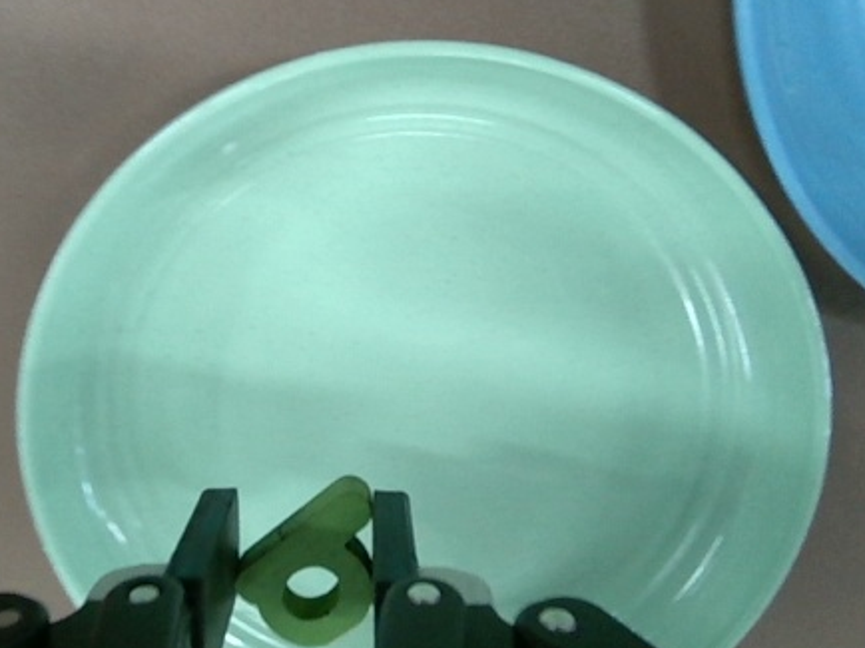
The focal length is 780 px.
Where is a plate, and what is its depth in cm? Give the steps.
Location: (453, 274)
Edges: (41, 294), (827, 386)
Size in pixels = √((827 - 41)² + (386 - 294)²) = 791 px
Physical size ≈ 18.5 cm
Distance from the camera = focal length · physical size / size in pixels = 780 · 18.5 / 791 = 18.2 cm
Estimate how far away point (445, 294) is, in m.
0.202
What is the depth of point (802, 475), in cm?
18.7
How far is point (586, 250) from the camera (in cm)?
19.7
